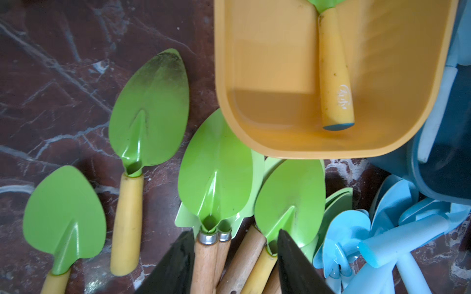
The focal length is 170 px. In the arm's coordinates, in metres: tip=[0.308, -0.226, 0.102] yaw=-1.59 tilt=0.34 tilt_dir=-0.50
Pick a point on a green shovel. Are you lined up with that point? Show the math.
Green shovel: pixel (149, 115)
Where the gripper would land: (224, 192)
Error right in the image ≈ -0.062 m
Error up in the image ≈ 0.067 m
Image right, in the arm's axes = (cos(yaw), sin(yaw)) = (cos(-1.59), sin(-1.59)) = (-0.019, -1.000)
Image up, in the arm's axes = (-sin(yaw), cos(yaw)) = (1.000, -0.019)
Move = error right × image right + error up × image up = -0.062 × (-0.019, -1.000) + 0.067 × (1.000, -0.019) = (0.068, 0.061) m
Target = tip + move = (0.308, -0.226) + (0.068, 0.061) = (0.376, -0.165) m
Distance to move = √(0.068² + 0.061²) = 0.091 m
Lined up (within 0.02 m)? 0.091 ≥ 0.02, so no
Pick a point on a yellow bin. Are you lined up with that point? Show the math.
Yellow bin: pixel (396, 34)
Where the gripper would land: (224, 192)
Error right in the image ≈ 0.151 m
Error up in the image ≈ 0.131 m
Image right, in the arm's axes = (cos(yaw), sin(yaw)) = (cos(-1.59), sin(-1.59)) = (-0.019, -1.000)
Image up, in the arm's axes = (-sin(yaw), cos(yaw)) = (1.000, -0.019)
Move = error right × image right + error up × image up = 0.151 × (-0.019, -1.000) + 0.131 × (1.000, -0.019) = (0.128, -0.153) m
Target = tip + move = (0.308, -0.226) + (0.128, -0.153) = (0.436, -0.379) m
Distance to move = √(0.128² + (-0.153)²) = 0.199 m
Lined up (within 0.02 m)? 0.199 ≥ 0.02, so no
